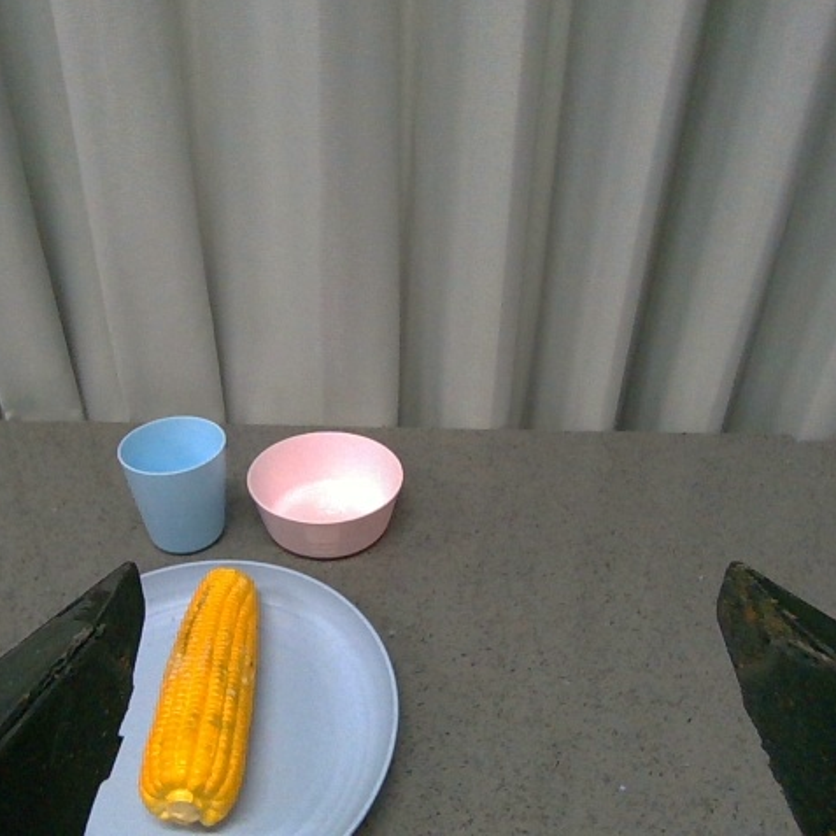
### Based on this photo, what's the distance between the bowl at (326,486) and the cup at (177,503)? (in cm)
13.8 centimeters

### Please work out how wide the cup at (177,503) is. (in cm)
6.7 centimeters

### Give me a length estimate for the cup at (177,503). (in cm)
10.2 centimeters

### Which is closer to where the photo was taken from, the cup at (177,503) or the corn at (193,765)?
the corn

